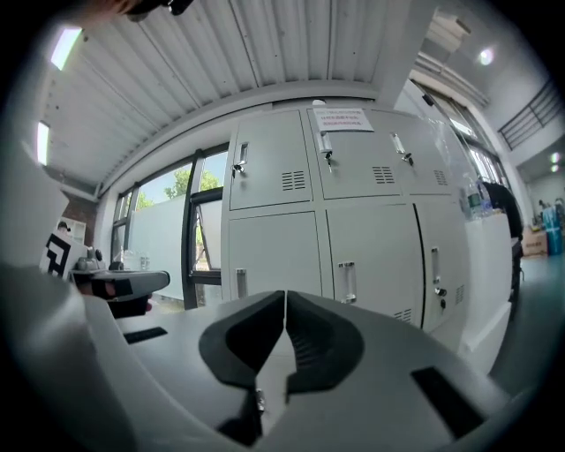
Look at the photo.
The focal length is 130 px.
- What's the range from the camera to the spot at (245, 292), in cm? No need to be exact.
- Somewhere near 35 centimetres.
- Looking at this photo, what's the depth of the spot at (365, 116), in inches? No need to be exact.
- It's about 16 inches away.
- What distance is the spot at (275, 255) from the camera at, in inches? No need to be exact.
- Approximately 14 inches.
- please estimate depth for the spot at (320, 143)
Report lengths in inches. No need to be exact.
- I'd estimate 16 inches.
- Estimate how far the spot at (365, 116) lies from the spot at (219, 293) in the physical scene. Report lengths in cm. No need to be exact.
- Approximately 170 centimetres.
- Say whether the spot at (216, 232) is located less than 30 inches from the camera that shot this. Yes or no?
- No.
